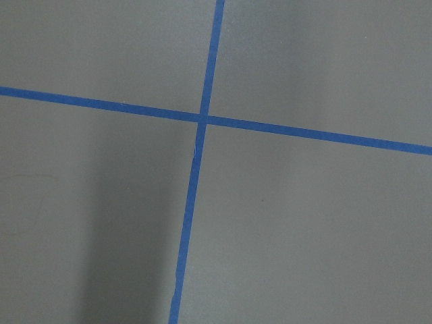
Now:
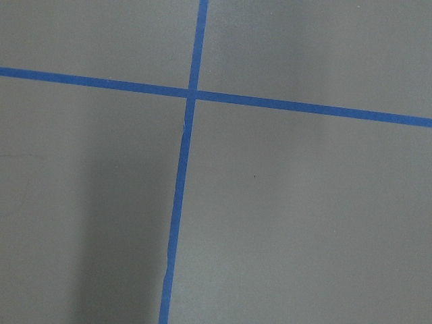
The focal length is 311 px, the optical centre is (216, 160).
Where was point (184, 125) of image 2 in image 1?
[195, 148]
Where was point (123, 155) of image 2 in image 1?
[135, 177]
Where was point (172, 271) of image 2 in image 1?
[180, 291]
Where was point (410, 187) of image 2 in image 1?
[411, 213]
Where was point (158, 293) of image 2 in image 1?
[166, 313]
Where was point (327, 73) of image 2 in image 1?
[333, 102]
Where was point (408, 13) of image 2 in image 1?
[410, 46]
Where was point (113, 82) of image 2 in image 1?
[126, 105]
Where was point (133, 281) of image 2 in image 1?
[142, 300]
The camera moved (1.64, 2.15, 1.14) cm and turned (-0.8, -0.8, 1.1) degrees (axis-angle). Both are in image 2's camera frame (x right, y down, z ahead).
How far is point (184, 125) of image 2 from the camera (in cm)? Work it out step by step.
Match in image 1: (195, 148)
Lens distortion: small
Corrected for the turn = (195, 148) rotated by (0.8, 0.8, -1.1) degrees = (199, 144)
Parallax in y = 144 - 125 = 19 px
Pixels from centre = 144 - 160 = -16 px
Depth = (focal length × move down - pixels from centre × move ahead) / parallax = (311 × 2.15 - (-16) × 1.14) / 19 = (668.65 - (-18.24)) / 19 = 686.89 / 19 = 36.2 cm
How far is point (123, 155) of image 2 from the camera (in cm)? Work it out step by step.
Match in image 1: (135, 177)
Lens distortion: small
Corrected for the turn = (135, 177) rotated by (0.8, 0.8, -1.1) degrees = (140, 174)
Parallax in y = 174 - 155 = 19 px
Pixels from centre = 174 - 160 = 14 px
Depth = (focal length × move down - pixels from centre × move ahead) / parallax = (311 × 2.15 - 14 × 1.14) / 19 = (668.65 - 15.96) / 19 = 652.69 / 19 = 34.4 cm
